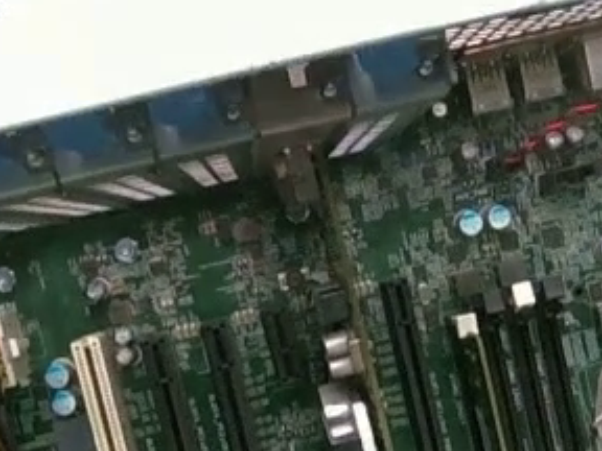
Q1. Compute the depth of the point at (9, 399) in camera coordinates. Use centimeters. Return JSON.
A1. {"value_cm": 27.5}

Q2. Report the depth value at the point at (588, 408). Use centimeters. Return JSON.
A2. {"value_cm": 28.1}

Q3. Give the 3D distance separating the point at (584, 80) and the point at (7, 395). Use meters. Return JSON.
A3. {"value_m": 0.216}

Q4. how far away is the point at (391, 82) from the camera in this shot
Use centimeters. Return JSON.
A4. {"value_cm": 17.1}

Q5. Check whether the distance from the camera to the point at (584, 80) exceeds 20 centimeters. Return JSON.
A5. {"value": true}

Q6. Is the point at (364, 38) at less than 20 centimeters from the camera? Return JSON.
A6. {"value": true}

